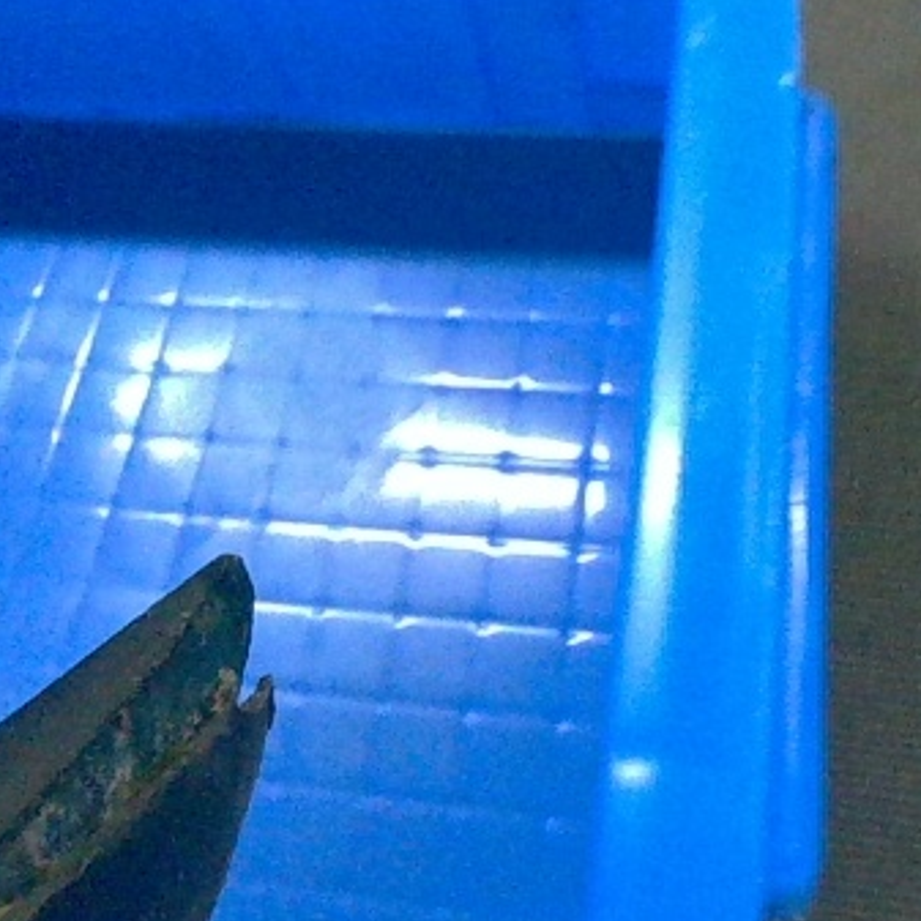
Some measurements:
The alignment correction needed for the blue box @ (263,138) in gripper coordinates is 11.5 cm to the left and 4.7 cm down.
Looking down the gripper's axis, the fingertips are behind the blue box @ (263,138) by 24.8 cm.
